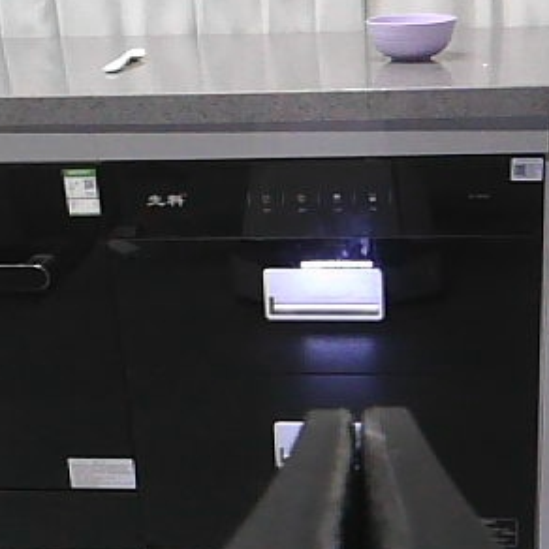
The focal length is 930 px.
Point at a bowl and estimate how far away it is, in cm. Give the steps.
Position in the image: (405, 38)
Endpoints: (373, 37), (450, 37)
Size in the image = 450 - 373 = 77 px
Real size ~ 10.9 cm
Distance from the camera = focal length * real size / size in the image = 930 * 10.9 / 77 = 131.6 cm
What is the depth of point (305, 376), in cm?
129.7
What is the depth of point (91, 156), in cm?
121.0
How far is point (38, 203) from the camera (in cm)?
124.2
